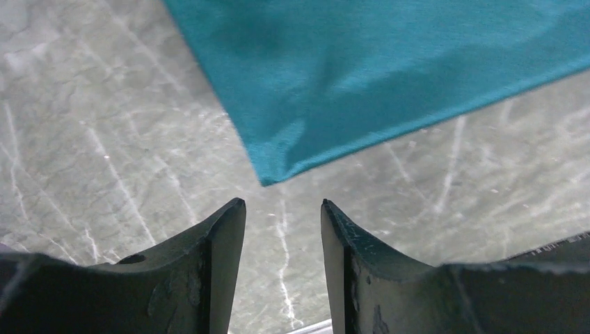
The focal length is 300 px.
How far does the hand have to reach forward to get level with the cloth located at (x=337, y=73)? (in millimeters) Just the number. 66
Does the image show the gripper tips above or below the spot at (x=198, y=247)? above
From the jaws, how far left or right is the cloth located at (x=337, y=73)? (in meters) right by 0.029
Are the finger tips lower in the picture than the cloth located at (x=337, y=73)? yes
